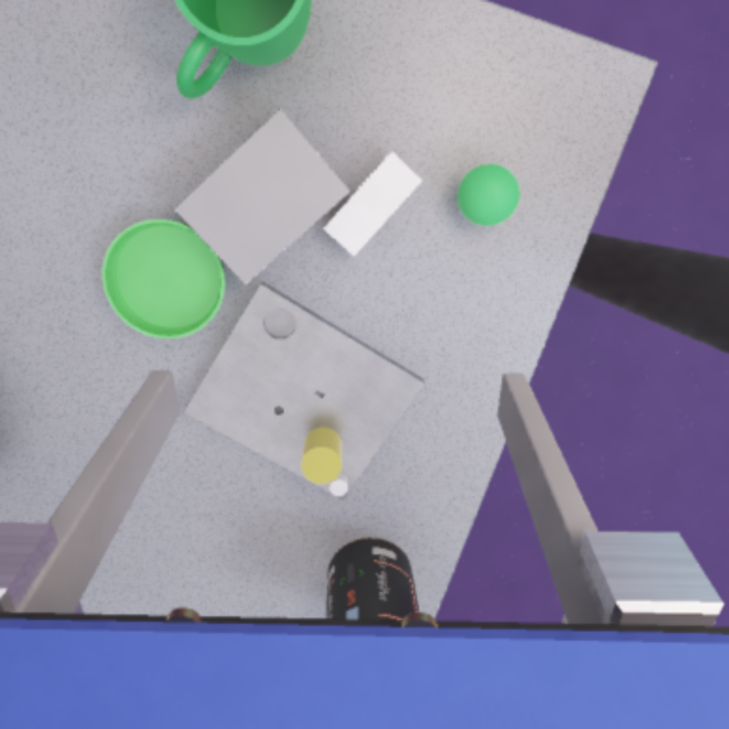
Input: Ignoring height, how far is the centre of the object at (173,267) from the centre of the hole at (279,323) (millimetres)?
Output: 90mm
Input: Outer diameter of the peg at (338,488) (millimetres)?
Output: 14mm
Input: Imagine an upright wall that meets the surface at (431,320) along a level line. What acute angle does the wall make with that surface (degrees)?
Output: 90 deg
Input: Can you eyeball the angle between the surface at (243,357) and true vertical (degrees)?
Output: 90 deg
